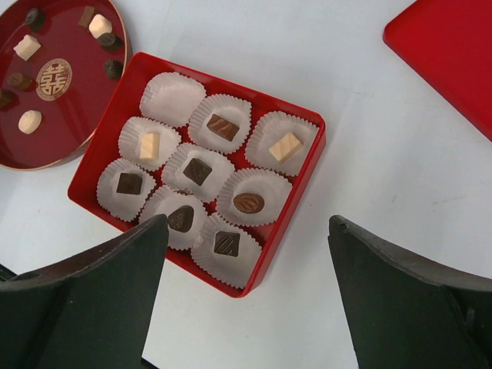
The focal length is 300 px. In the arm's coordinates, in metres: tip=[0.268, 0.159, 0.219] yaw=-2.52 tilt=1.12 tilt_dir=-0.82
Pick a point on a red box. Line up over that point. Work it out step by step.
Red box: at (144, 65)
Where the gripper would land: (296, 237)
Offset right in the picture ≈ -0.173 m
Offset up in the picture ≈ 0.211 m
Picture right, in the arm's axes = (cos(yaw), sin(yaw)) = (cos(-2.52), sin(-2.52)) = (-0.813, -0.582)
Picture up, in the arm's axes = (-sin(yaw), cos(yaw)) = (0.582, -0.813)
Move = offset right · picture right + offset up · picture up = -0.173 · (-0.813, -0.582) + 0.211 · (0.582, -0.813) = (0.263, -0.071) m
Goal = tip + move = (0.268, 0.159) + (0.263, -0.071) = (0.531, 0.088) m
Length of the move = √(0.263² + (-0.071)²) = 0.272 m
Lined up to begin with (within 0.02 m)? 0.272 ≥ 0.02, so no
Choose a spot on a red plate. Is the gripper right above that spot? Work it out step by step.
Red plate: at (72, 115)
Where the gripper would land: (296, 237)
Offset right in the picture ≈ -0.323 m
Offset up in the picture ≈ 0.183 m
Picture right, in the arm's axes = (cos(yaw), sin(yaw)) = (cos(-2.52), sin(-2.52)) = (-0.813, -0.582)
Picture up, in the arm's axes = (-sin(yaw), cos(yaw)) = (0.582, -0.813)
Move = offset right · picture right + offset up · picture up = -0.323 · (-0.813, -0.582) + 0.183 · (0.582, -0.813) = (0.369, 0.039) m
Goal = tip + move = (0.268, 0.159) + (0.369, 0.039) = (0.637, 0.198) m
Length of the move = √(0.369² + 0.039²) = 0.371 m
Lined up (within 0.02 m)? 0.371 ≥ 0.02, so no
